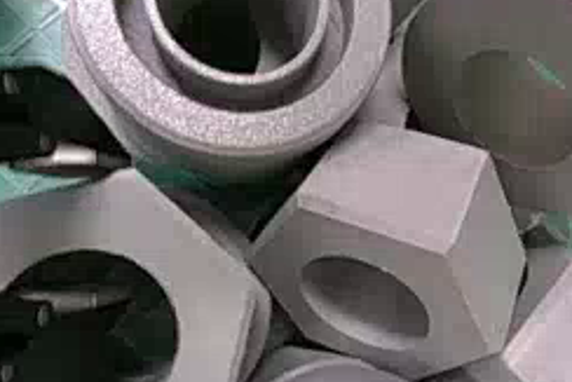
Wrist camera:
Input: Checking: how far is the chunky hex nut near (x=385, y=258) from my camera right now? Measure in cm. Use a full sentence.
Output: Relative to the camera, the chunky hex nut near (x=385, y=258) sits at a depth of 15.8 centimeters.
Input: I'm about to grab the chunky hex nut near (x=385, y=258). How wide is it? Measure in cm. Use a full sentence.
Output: To fit around the chunky hex nut near (x=385, y=258), the fingers should spread 8.5 centimeters.
